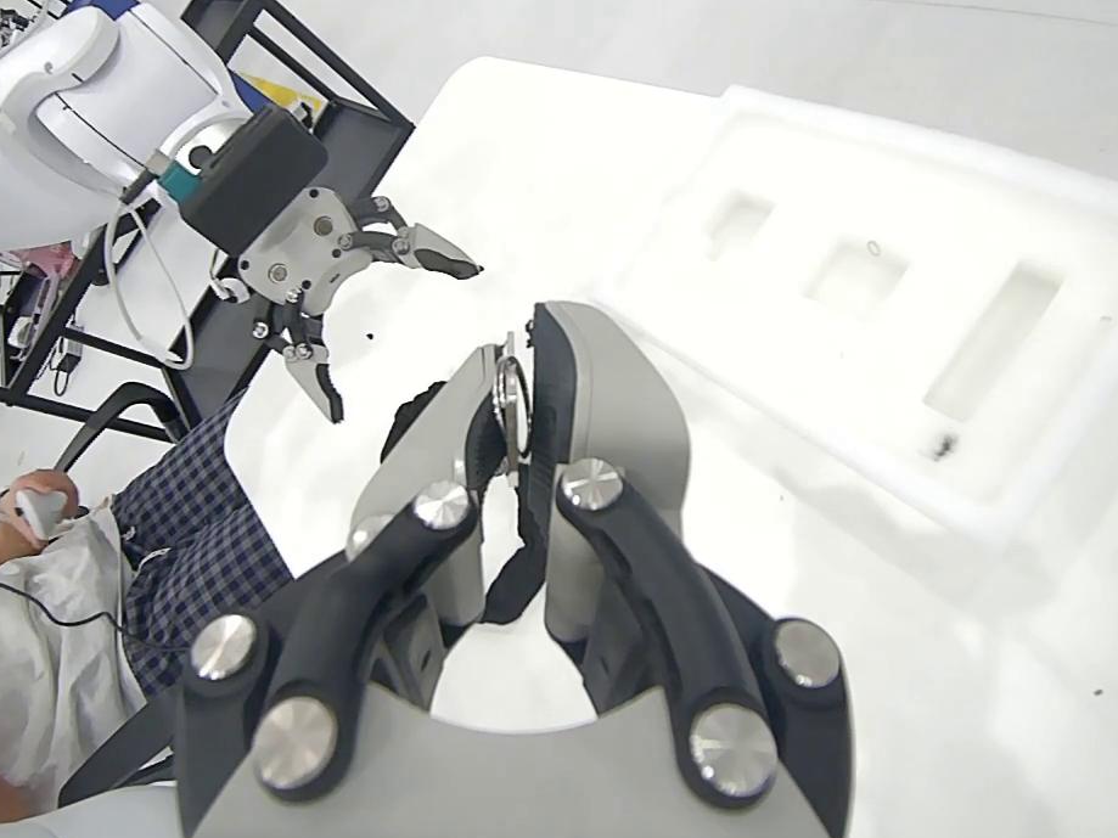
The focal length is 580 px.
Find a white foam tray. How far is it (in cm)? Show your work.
Location: (930, 303)
Endpoints: (707, 140), (1108, 392)
Apparent size = √((1108 - 707)² + (392 - 140)²) = 474 px
Actual size ≈ 30.2 cm
Distance = focal length × actual size / apparent size = 580 × 30.2 / 474 = 37.0 cm
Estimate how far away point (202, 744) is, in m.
0.061
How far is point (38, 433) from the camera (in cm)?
272.9
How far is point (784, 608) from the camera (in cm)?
35.0
